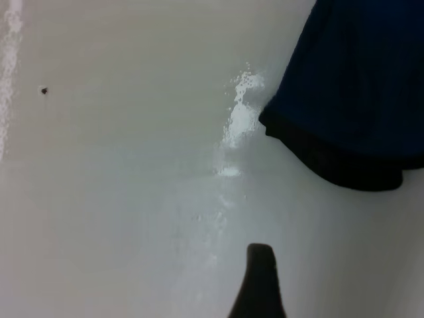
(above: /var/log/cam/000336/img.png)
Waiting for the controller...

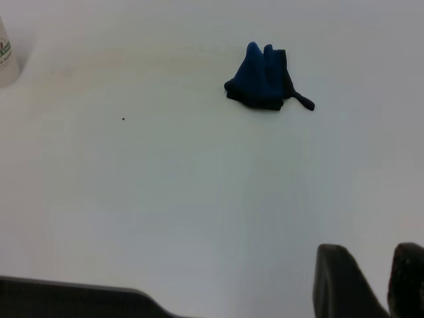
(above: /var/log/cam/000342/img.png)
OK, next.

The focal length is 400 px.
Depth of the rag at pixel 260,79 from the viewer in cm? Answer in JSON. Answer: {"answer_cm": 61.8}
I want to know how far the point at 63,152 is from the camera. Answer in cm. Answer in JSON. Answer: {"answer_cm": 56.5}
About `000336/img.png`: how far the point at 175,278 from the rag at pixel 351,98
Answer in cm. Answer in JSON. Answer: {"answer_cm": 16.1}
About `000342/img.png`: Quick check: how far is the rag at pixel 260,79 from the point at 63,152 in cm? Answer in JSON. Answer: {"answer_cm": 30.7}
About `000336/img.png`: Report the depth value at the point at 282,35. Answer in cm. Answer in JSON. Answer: {"answer_cm": 25.1}
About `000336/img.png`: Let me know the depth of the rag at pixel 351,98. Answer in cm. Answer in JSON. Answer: {"answer_cm": 23.8}
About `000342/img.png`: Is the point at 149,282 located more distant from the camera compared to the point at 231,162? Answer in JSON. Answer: {"answer": false}
